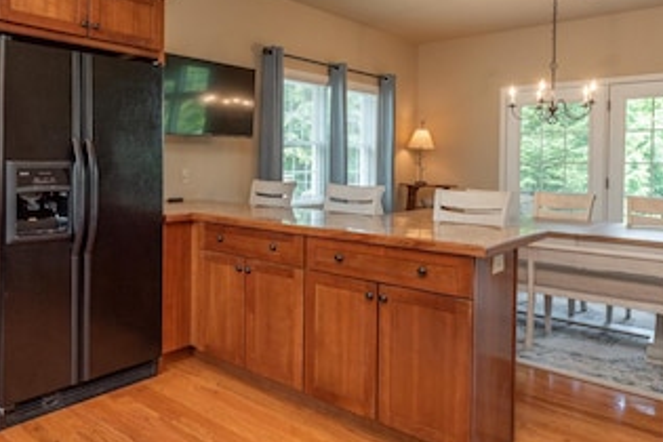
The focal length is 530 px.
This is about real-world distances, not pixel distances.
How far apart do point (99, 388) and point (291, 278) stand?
1.18 metres

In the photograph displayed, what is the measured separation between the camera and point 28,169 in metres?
2.23

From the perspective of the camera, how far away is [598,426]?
2.98 m

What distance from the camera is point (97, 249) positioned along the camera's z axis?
2.58 m

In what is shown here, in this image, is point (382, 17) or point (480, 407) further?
point (382, 17)

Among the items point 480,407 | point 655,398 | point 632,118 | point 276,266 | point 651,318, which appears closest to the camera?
point 480,407

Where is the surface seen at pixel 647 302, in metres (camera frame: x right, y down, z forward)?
(1.74, 0.43, 3.63)

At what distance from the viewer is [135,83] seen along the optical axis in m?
2.64

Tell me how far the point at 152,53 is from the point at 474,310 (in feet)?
6.71

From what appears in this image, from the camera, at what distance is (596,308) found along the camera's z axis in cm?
531

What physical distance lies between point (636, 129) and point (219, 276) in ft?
15.8

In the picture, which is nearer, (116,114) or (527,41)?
(116,114)

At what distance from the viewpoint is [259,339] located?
291 centimetres

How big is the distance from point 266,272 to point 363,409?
79 centimetres

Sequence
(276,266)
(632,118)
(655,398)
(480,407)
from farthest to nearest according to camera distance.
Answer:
(632,118) > (655,398) > (276,266) > (480,407)

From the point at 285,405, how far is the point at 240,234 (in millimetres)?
901

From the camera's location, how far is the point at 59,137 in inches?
92.1

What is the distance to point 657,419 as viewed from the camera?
123 inches

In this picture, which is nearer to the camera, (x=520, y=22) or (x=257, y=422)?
(x=257, y=422)

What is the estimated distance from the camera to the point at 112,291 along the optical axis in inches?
106

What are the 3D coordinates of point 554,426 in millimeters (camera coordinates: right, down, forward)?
(992, 947, 2940)

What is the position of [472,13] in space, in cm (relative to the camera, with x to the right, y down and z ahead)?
(135, -214, 569)

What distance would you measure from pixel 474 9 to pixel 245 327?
13.6 feet
